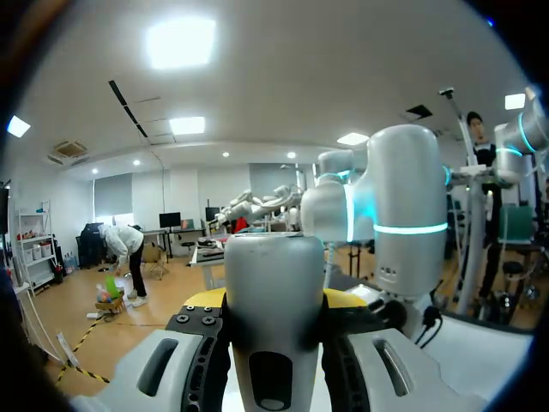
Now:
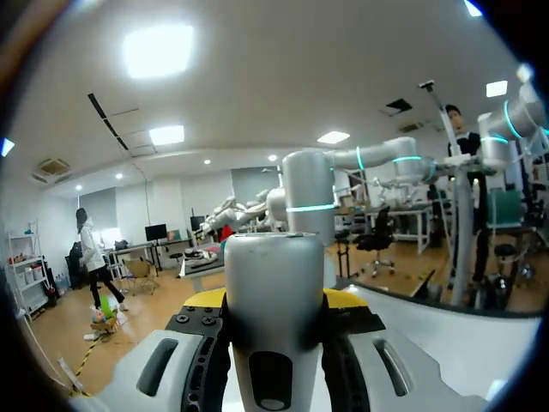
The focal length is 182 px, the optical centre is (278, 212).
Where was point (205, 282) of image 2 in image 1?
[215, 272]
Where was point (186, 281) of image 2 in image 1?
[197, 269]
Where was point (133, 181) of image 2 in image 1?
[150, 168]
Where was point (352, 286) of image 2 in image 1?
[361, 286]
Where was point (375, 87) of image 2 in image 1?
[396, 92]
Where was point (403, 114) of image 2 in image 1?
[423, 121]
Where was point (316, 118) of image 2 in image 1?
[336, 119]
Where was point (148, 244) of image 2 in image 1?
[161, 230]
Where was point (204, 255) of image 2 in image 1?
[217, 244]
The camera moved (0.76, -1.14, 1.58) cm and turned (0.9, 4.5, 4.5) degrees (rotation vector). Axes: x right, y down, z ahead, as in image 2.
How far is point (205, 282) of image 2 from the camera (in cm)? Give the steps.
In image 1: (215, 272)
Lens distortion: too large to triangulate
Depth ≈ 276.4 cm
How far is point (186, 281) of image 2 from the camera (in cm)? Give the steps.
In image 1: (197, 269)
Lens distortion: too large to triangulate
Depth ≈ 308.3 cm
